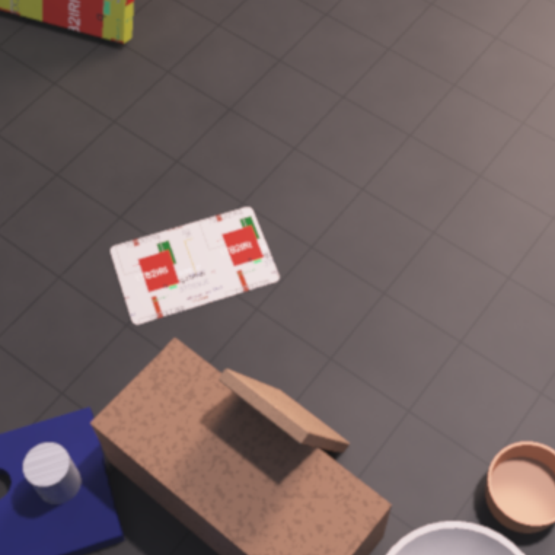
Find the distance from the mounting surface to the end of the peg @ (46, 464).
2.8 centimetres
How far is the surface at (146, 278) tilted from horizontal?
0°
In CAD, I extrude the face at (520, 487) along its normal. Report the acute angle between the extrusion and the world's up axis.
0°
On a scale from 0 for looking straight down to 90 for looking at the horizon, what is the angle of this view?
30°
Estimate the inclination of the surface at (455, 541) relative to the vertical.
37°
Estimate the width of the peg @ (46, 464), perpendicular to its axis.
2.2 centimetres
